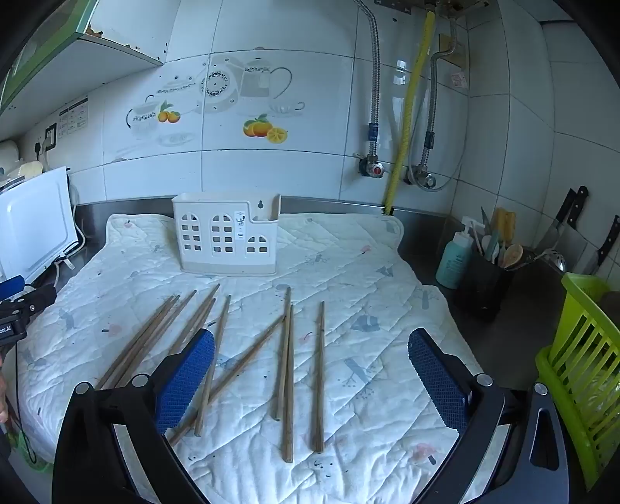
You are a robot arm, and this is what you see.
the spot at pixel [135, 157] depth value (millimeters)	449
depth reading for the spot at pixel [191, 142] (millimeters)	457
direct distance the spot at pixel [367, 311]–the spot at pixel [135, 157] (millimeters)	649
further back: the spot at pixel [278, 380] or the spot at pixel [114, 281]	spot at pixel [114, 281]
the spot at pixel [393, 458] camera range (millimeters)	163
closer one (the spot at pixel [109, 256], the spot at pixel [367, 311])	spot at pixel [367, 311]
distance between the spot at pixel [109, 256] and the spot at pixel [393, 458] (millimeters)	667
